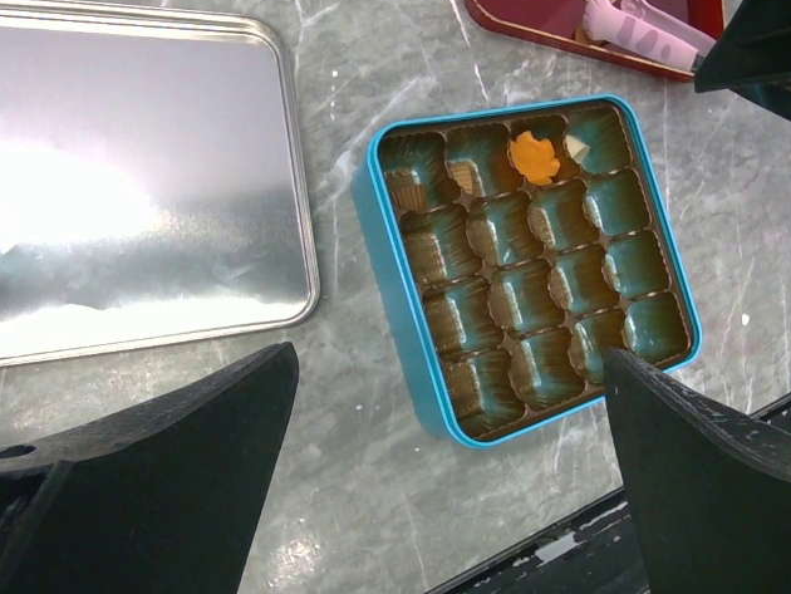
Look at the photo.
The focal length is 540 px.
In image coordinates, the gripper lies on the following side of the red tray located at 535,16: left.
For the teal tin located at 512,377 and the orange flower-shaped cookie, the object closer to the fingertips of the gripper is the teal tin.
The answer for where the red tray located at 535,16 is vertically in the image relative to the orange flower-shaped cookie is up.
